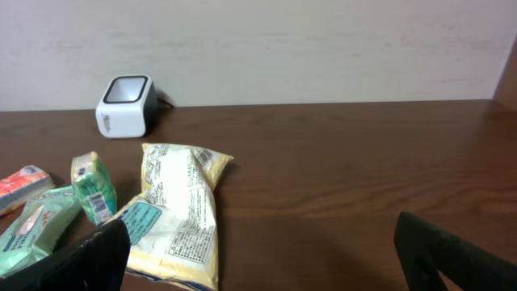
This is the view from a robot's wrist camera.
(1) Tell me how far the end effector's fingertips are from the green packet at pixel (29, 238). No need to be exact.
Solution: Right now, the green packet at pixel (29, 238) is 29 cm from the gripper tips.
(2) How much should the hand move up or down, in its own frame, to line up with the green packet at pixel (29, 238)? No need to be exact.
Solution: In the tool frame, the vertical correction needed to align with the green packet at pixel (29, 238) is 13 cm down.
